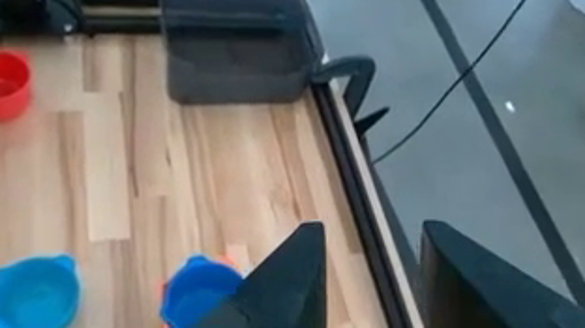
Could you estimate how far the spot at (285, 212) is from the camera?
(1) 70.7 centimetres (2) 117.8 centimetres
1
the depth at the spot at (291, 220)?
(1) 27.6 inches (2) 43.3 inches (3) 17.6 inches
1
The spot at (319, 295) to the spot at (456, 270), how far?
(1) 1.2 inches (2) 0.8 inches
2
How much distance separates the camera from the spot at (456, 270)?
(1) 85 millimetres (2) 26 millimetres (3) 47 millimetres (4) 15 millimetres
1
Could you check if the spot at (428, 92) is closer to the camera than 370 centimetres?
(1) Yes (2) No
1
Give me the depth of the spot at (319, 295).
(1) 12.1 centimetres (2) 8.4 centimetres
2
